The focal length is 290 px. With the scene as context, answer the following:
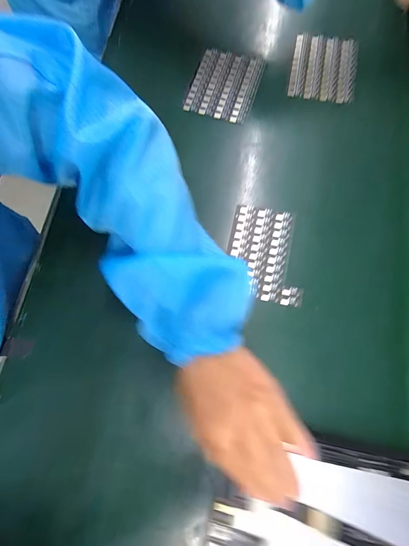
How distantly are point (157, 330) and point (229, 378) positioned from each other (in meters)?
0.068

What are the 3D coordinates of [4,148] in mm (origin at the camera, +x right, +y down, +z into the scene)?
(-138, -86, 202)

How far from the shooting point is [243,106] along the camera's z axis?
0.361 m

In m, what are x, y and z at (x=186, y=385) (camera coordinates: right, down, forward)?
(-0.015, 0.090, 0.236)

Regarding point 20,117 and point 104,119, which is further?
point 104,119

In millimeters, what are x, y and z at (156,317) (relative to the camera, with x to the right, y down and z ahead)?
(-39, 36, 236)

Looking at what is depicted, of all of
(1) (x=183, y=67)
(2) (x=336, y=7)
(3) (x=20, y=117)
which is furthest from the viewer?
(1) (x=183, y=67)

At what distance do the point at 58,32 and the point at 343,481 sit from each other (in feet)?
1.342

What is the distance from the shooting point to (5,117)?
0.191 m

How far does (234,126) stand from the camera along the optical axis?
14.15 inches

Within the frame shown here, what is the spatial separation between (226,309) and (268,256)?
0.337ft

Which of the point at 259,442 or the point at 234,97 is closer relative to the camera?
the point at 259,442

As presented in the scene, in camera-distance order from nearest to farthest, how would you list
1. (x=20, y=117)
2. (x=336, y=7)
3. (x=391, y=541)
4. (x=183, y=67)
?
(x=20, y=117), (x=391, y=541), (x=336, y=7), (x=183, y=67)

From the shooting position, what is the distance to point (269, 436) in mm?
216

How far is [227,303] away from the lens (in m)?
0.233

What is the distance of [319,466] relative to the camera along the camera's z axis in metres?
0.238

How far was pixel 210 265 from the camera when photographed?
22.7 centimetres

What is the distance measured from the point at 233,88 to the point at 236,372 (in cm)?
34.0

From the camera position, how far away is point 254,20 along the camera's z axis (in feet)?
1.328

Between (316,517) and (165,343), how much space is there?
18.1 centimetres

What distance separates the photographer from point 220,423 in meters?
0.201

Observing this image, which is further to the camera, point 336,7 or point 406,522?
point 336,7

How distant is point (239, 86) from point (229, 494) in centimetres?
43.3
